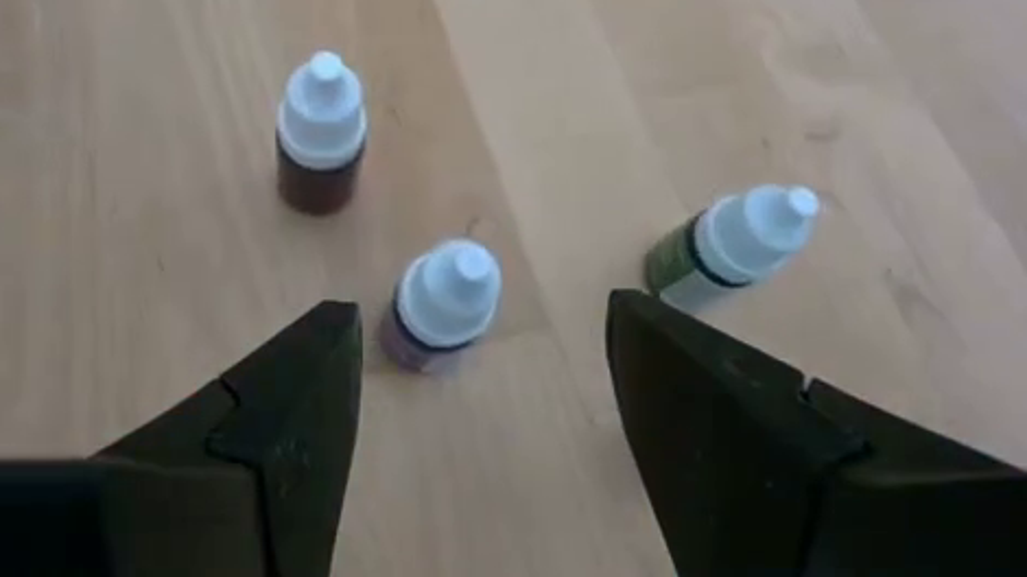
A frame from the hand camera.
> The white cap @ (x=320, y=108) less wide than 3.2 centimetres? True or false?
true
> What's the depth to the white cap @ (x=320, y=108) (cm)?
approx. 12.9 centimetres
